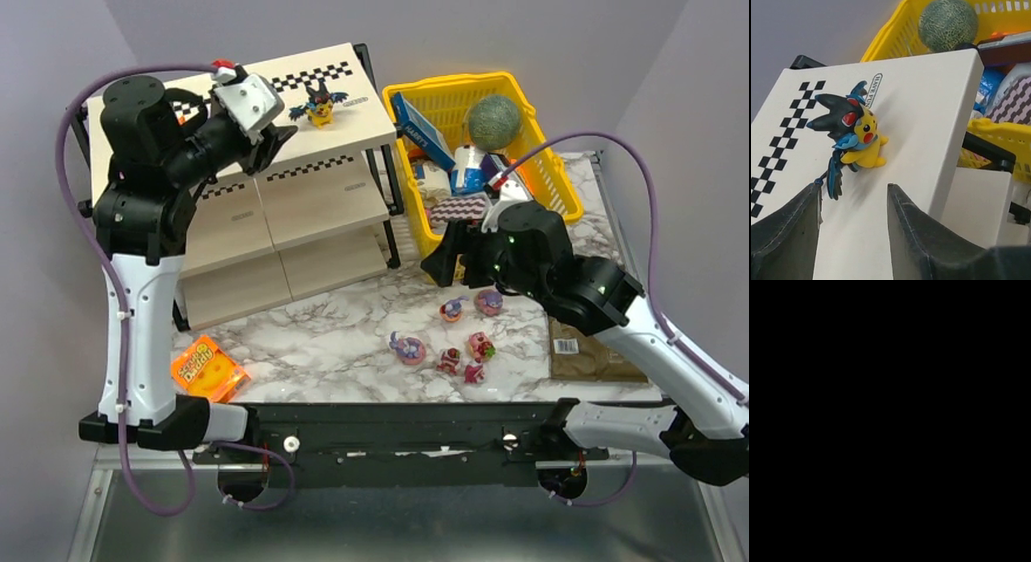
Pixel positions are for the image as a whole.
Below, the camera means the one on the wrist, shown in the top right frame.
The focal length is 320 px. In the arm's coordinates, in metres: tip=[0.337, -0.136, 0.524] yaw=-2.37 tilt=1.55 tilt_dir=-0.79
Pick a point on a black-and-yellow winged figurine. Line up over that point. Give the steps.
Black-and-yellow winged figurine: at (857, 135)
Where the gripper would land: (911, 243)
Error right in the image ≈ -0.016 m
Error up in the image ≈ 0.064 m
Image right, in the arm's axes = (cos(yaw), sin(yaw)) = (cos(-2.37), sin(-2.37)) = (-0.717, -0.697)
Image up, in the arm's axes = (-sin(yaw), cos(yaw)) = (0.697, -0.717)
Move = error right * image right + error up * image up = -0.016 * (-0.717, -0.697) + 0.064 * (0.697, -0.717) = (0.056, -0.035) m
Target = tip + move = (0.337, -0.136) + (0.056, -0.035) = (0.393, -0.171) m
Length of the move = sqrt(0.056^2 + (-0.035)^2) = 0.066 m
Lined up to begin with (within 0.02 m)? 0.066 >= 0.02, so no
